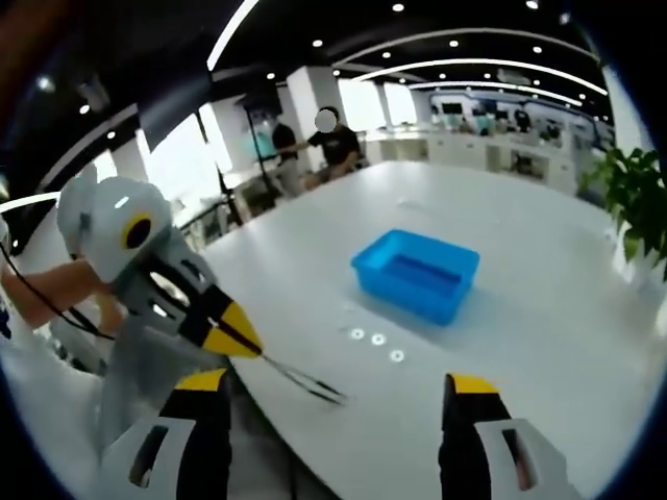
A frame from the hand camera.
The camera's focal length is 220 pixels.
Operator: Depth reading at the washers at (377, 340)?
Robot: 10.9 inches
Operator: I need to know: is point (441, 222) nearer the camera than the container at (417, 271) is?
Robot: No
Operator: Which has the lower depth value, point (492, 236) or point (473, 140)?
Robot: Point (492, 236)
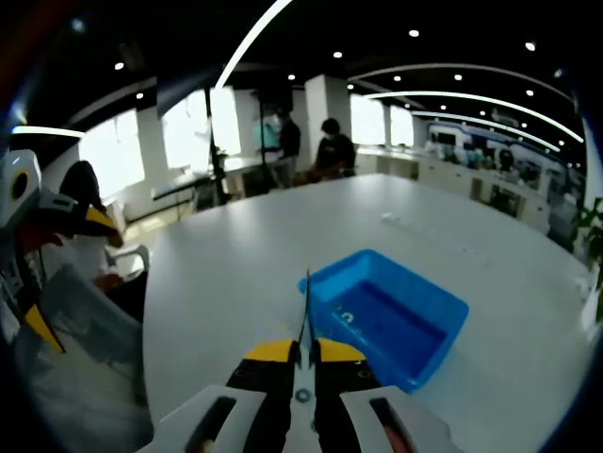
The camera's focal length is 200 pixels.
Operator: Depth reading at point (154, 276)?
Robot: 12.8 inches
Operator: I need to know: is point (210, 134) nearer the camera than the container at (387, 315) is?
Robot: No
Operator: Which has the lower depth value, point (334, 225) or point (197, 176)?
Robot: Point (334, 225)
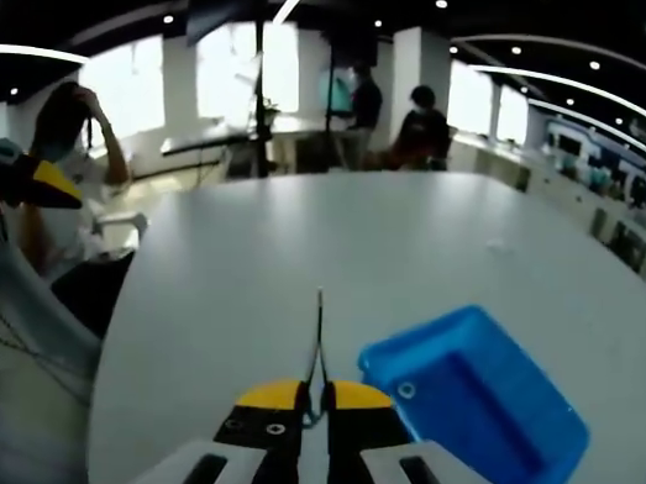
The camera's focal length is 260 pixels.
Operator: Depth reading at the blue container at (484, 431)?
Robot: 5.5 inches
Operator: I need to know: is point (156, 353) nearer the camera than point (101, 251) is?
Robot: Yes
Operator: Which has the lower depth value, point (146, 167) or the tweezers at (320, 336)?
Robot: The tweezers at (320, 336)
